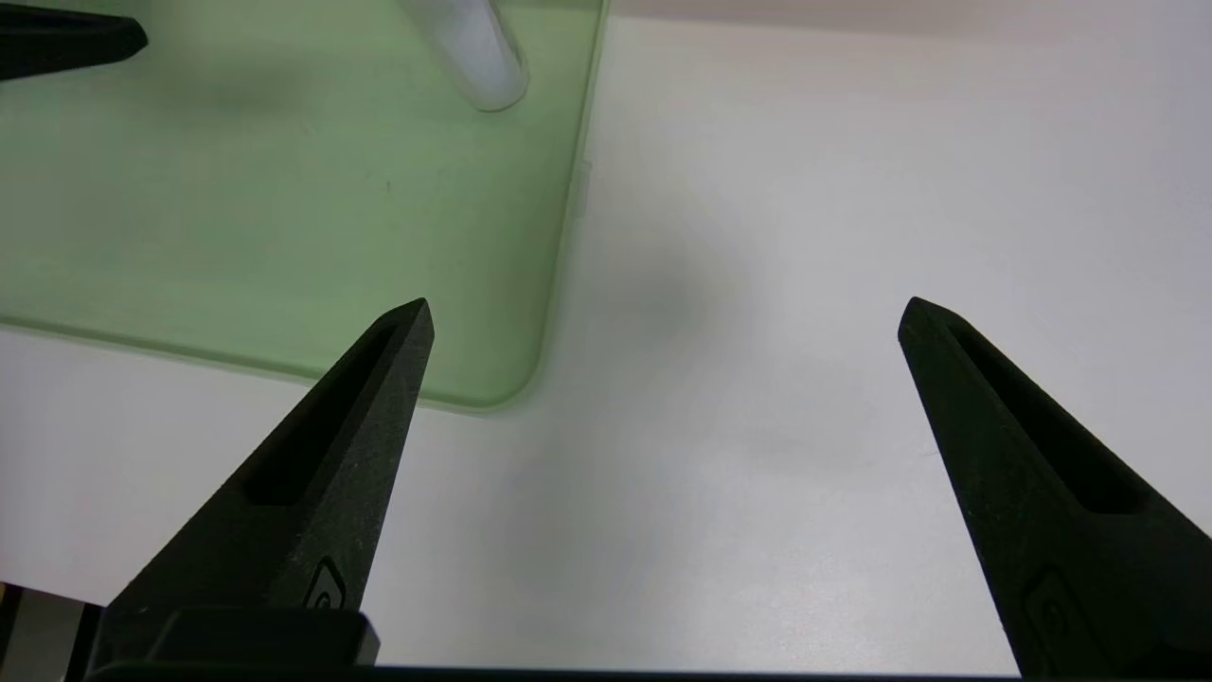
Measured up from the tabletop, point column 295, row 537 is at 9.7 in.
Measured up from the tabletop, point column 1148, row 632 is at 9.7 in.
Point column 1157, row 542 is 9.5 in above the tabletop.
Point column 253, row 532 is 9.8 in above the tabletop.
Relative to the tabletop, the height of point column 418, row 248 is 0.0 in.
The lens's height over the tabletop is 12.4 in.
